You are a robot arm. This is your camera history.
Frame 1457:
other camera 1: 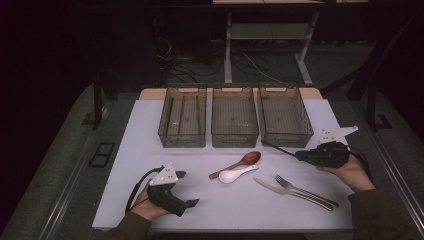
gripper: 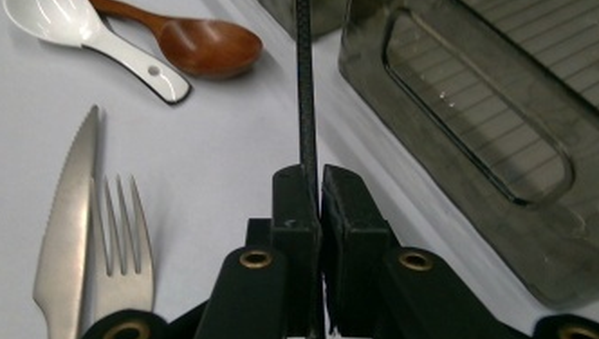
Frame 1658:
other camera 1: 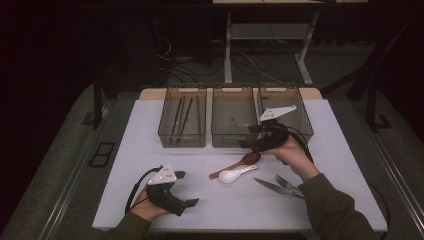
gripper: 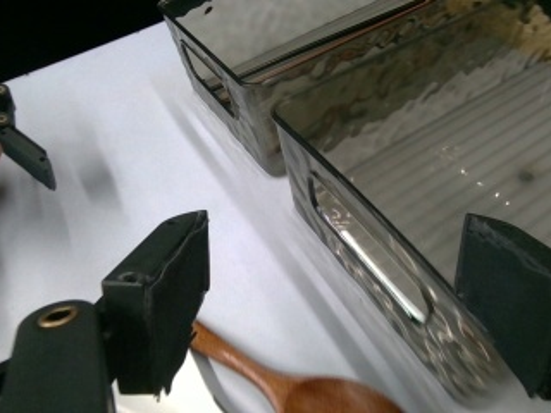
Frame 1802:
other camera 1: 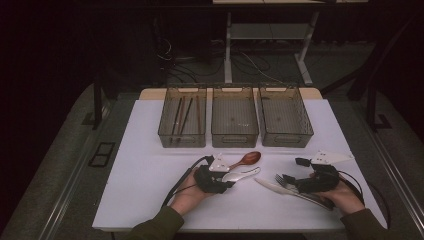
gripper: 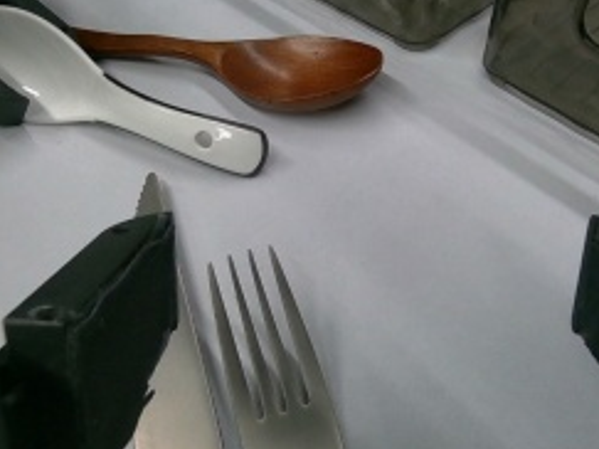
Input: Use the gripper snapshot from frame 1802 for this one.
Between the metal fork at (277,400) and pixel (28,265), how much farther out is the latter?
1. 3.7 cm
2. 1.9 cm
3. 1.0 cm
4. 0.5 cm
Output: 1
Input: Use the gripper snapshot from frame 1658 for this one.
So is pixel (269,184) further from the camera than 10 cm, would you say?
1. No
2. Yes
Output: 2
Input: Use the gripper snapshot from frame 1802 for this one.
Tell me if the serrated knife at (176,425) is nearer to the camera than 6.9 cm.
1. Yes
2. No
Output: 2
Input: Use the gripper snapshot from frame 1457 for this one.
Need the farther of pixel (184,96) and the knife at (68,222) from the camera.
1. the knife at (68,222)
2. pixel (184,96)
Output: 2
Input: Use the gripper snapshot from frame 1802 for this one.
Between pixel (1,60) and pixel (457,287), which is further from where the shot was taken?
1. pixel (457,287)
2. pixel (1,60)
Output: 2
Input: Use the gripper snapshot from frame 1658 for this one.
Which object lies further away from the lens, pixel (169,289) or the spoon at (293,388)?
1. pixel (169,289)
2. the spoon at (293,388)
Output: 2
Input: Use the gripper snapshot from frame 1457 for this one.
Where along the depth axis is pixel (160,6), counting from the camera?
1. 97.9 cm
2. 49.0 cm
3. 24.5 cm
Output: 3
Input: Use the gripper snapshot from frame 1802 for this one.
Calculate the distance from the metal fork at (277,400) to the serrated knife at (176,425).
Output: 2.5 cm
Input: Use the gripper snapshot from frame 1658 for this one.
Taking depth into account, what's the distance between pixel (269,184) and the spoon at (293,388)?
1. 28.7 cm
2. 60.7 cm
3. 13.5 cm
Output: 3
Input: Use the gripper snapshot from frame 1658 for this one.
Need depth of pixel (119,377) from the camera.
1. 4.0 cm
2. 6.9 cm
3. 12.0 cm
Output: 2
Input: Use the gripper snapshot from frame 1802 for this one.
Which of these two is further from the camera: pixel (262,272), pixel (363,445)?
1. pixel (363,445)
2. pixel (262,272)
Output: 2
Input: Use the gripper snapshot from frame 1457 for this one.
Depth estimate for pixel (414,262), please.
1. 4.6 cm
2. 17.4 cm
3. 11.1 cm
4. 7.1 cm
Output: 4
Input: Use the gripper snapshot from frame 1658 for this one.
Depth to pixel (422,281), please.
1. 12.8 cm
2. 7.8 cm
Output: 1
